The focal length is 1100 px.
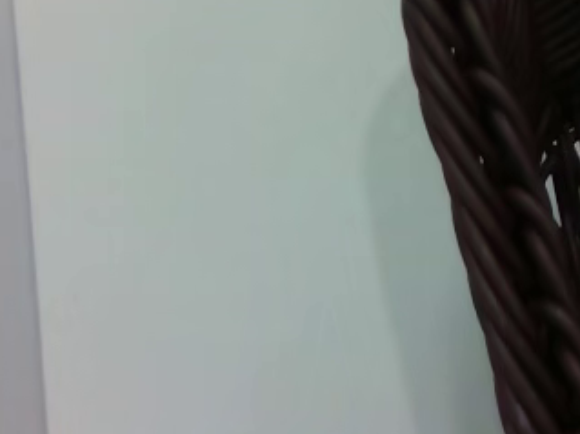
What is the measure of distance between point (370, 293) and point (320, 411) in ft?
0.14

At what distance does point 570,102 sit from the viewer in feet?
1.25

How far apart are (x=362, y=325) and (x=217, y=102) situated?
0.10 m

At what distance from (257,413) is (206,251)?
6.1cm

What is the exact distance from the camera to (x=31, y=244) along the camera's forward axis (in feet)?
1.41

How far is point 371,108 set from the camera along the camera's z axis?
1.339ft

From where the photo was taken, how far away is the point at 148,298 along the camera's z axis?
40.4 cm

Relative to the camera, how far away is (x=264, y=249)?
1.310 ft

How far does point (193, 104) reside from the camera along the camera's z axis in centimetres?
42.2

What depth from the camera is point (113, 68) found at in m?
0.43

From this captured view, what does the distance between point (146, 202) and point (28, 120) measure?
6.5cm

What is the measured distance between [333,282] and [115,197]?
0.298 feet

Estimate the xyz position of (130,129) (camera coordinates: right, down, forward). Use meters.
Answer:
(-0.061, -0.034, 0.425)

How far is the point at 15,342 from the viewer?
0.40 m

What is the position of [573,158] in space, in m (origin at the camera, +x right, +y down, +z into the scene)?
(0.097, -0.020, 0.378)

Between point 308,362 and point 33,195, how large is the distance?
127 mm

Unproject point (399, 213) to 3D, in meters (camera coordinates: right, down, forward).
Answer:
(0.039, -0.001, 0.394)

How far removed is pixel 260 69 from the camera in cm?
42.1
